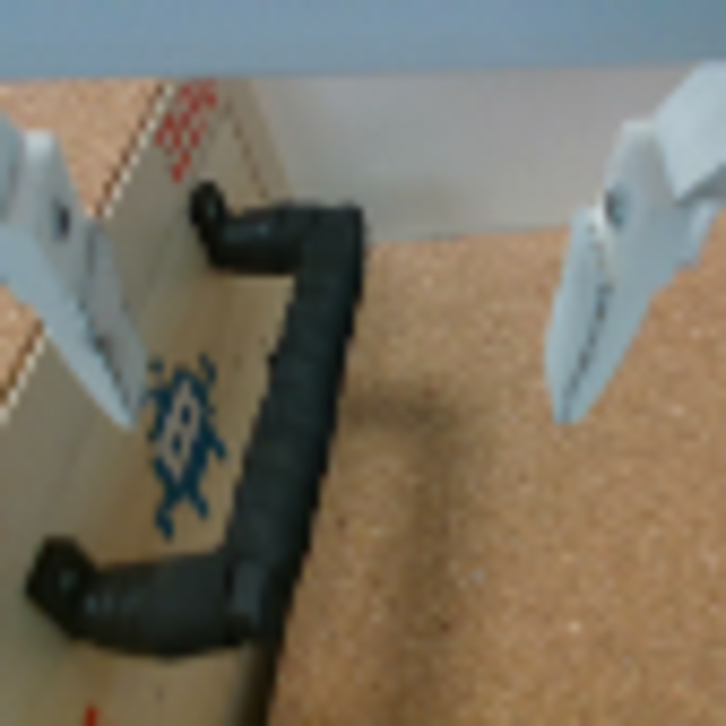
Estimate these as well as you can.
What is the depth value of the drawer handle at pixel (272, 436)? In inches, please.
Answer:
13 inches
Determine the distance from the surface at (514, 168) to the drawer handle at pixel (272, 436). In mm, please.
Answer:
323 millimeters
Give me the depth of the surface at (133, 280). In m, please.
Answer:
0.37 meters
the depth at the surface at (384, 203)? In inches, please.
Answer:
24 inches
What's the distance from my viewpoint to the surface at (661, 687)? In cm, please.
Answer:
39 centimeters
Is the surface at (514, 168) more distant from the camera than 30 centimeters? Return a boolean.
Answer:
true
